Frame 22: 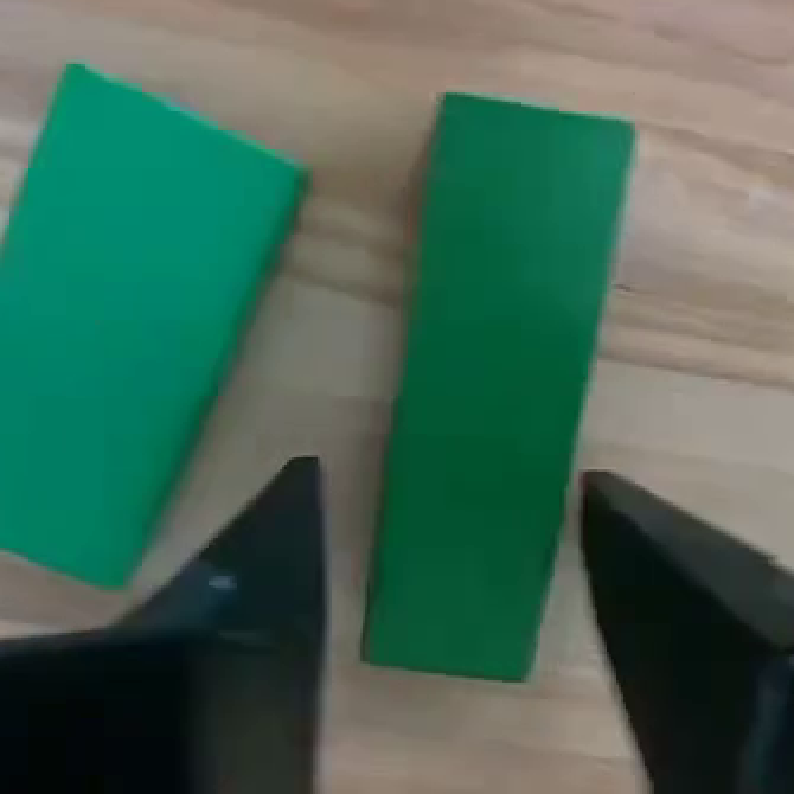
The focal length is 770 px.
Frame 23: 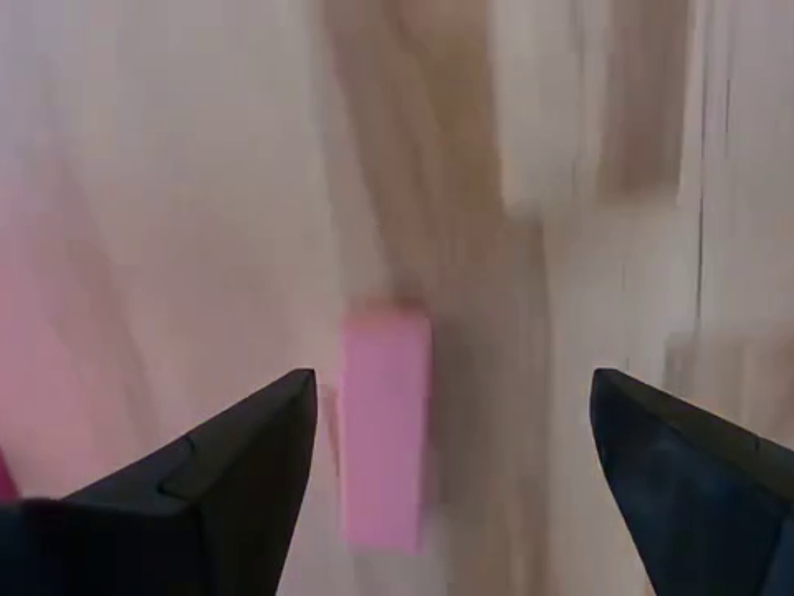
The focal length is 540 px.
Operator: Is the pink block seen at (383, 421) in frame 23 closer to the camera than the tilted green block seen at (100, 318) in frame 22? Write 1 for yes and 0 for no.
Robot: 0
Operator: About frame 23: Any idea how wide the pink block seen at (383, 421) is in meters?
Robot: ~0.023 meters
